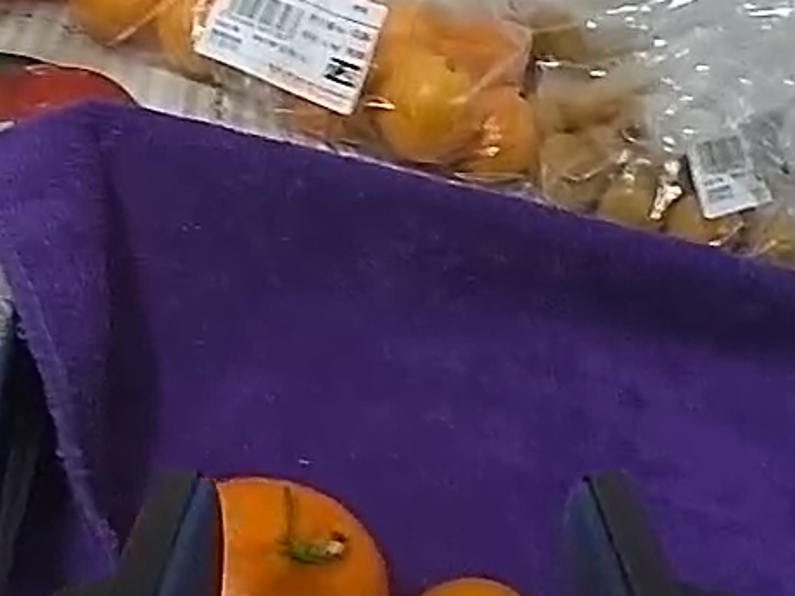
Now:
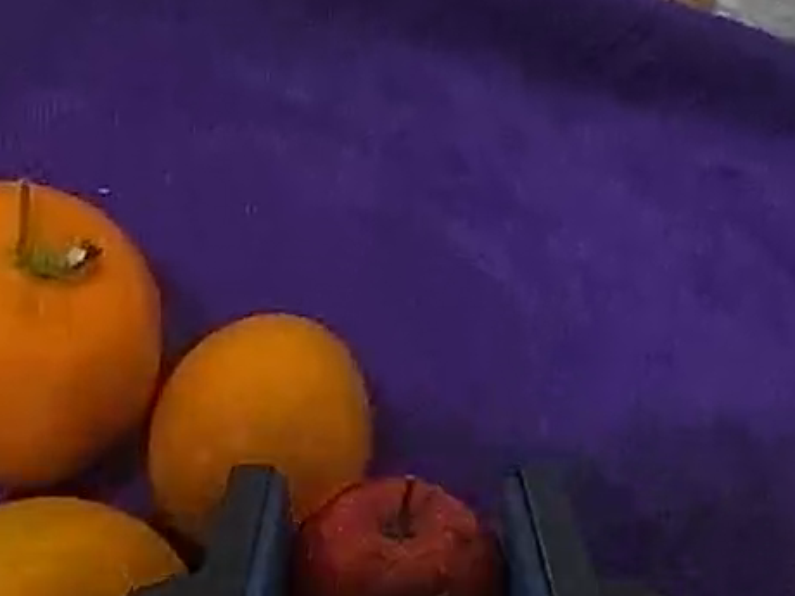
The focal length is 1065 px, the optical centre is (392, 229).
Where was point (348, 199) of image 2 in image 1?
[504, 464]
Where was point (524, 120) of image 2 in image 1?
[643, 380]
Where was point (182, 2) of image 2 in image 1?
[354, 287]
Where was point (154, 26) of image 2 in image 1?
[331, 309]
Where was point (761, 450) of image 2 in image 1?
out of view
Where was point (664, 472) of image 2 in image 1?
out of view
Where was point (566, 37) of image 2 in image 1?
[679, 304]
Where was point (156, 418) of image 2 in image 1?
out of view
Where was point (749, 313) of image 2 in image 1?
out of view
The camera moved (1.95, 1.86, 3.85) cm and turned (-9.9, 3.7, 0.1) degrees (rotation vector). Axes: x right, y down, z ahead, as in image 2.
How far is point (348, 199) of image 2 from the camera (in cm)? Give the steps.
In image 1: (504, 464)
Lens distortion: small
Corrected for the turn = (504, 464) rotated by (9.9, -3.7, -0.1) degrees = (433, 275)
Shift in x = 433 - 348 = 85 px
Pixels from centre = 433 - 392 = 41 px
Depth = (focal length * move right - pixels from centre * move ahead) / shift = (1065 * 1.95 - 41 * 3.85) / 85 = (2076.75 - 157.85) / 85 = 1918.9 / 85 = 22.6 cm
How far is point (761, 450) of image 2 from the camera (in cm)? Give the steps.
In image 1: out of view, so can't triangulate
Depth ≈ 21.4 cm
